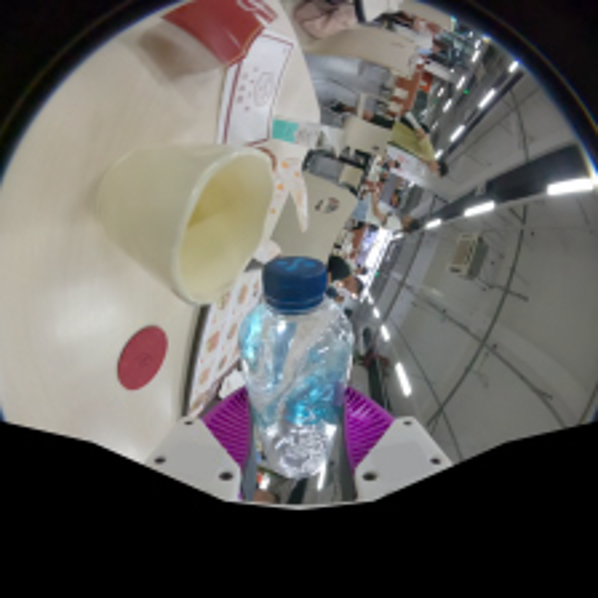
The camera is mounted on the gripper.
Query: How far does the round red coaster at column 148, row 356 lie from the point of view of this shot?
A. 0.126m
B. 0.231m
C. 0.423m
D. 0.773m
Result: B
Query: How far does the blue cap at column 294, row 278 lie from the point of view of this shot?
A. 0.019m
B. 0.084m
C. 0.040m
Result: B
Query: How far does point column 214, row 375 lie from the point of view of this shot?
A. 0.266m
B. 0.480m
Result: B
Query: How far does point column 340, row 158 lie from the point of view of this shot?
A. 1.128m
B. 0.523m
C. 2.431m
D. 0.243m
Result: C
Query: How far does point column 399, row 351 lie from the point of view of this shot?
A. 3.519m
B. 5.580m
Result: B
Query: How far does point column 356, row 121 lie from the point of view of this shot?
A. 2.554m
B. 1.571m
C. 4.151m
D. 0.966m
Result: B
